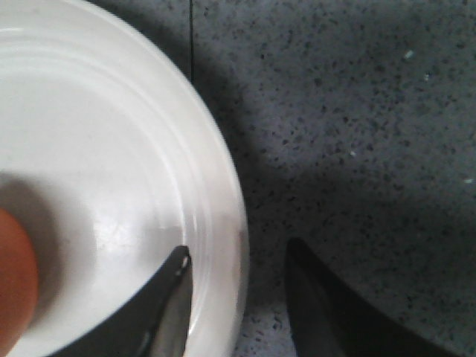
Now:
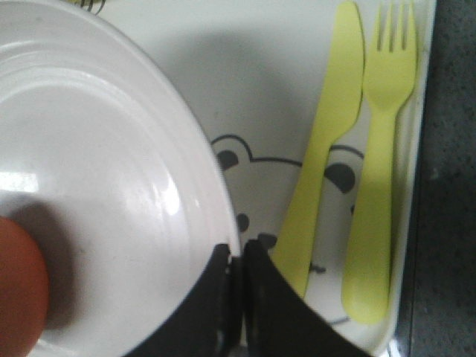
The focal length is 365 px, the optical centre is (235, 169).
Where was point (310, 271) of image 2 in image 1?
out of view
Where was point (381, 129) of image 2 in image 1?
out of view
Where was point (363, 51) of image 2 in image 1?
out of view
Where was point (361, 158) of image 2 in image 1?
out of view
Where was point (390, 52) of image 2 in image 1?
out of view
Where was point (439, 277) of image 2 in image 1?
out of view
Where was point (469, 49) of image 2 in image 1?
out of view
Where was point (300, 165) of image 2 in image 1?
out of view
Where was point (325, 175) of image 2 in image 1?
out of view
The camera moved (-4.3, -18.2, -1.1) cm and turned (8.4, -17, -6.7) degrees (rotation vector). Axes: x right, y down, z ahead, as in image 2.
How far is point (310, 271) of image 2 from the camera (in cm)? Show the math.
Match in image 1: out of view, so can't triangulate
Estimated depth ≈ 20.0 cm
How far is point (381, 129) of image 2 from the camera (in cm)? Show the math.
Match in image 1: out of view, so can't triangulate
Estimated depth ≈ 19.1 cm
